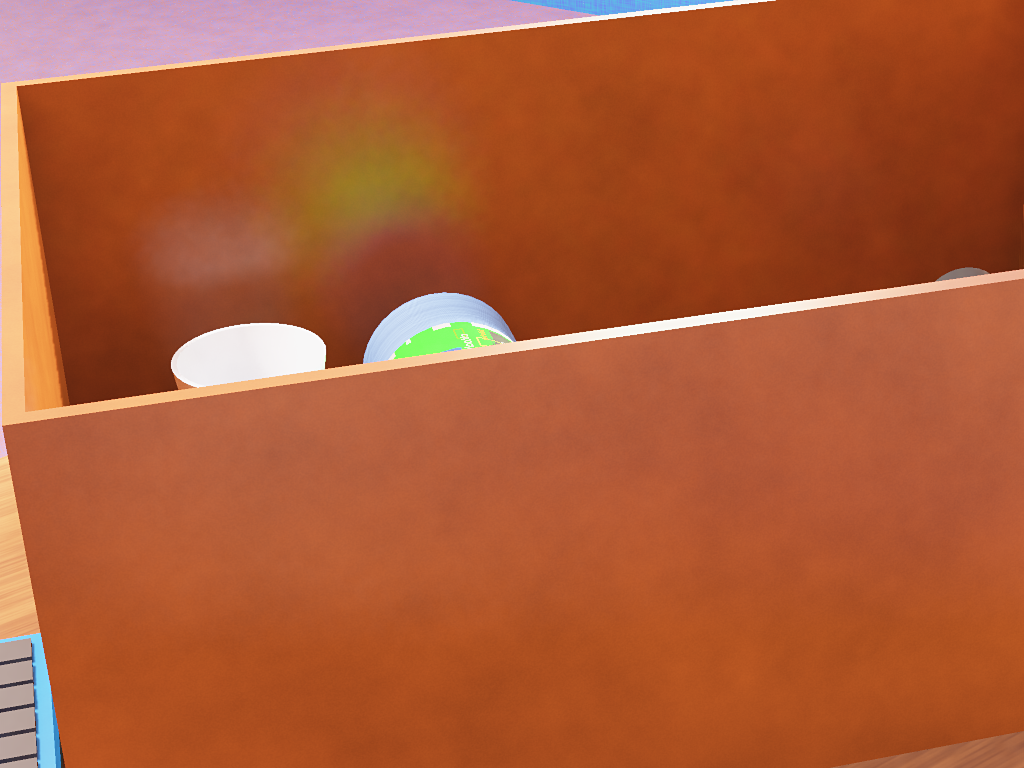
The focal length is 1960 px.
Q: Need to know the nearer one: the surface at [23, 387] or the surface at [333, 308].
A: It looks like the surface at [23, 387] is nearer.
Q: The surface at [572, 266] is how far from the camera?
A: Roughly 115.1 cm.
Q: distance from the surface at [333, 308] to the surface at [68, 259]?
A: About 15.2 cm apart.
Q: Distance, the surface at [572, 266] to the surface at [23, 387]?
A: About 49.2 cm apart.
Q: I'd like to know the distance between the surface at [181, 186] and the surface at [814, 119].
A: I'd say 36.8 cm.
